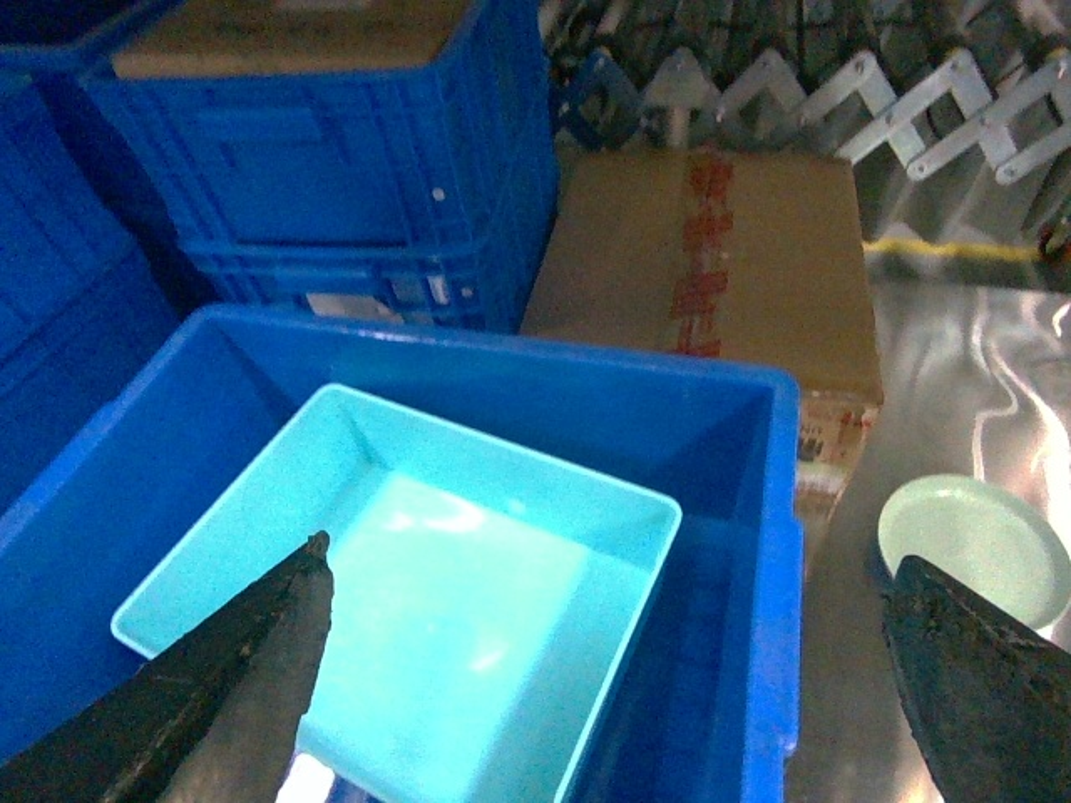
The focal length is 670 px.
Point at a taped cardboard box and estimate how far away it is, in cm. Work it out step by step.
Location: (720, 258)
Endpoints: (551, 243), (877, 367)
Apparent size = √((877 − 551)² + (367 − 243)²) = 349 px
Actual size ≈ 40.6 cm
Depth = focal length × actual size / apparent size = 670 × 40.6 / 349 = 77.9 cm
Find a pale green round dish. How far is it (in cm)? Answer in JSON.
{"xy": [974, 549], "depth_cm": 72.9}
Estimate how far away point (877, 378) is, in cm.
66.7
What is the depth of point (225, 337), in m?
0.563
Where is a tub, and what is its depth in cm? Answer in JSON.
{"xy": [420, 586], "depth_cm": 54.6}
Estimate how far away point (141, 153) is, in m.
0.594
